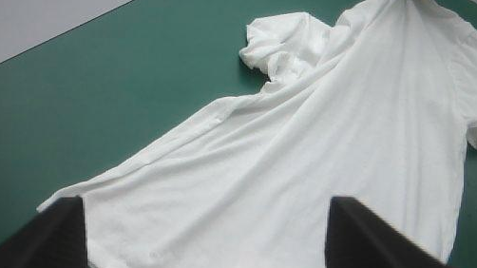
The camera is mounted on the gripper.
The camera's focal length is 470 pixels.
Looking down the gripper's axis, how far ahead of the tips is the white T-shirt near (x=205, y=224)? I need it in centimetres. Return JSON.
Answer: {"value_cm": 34.5}
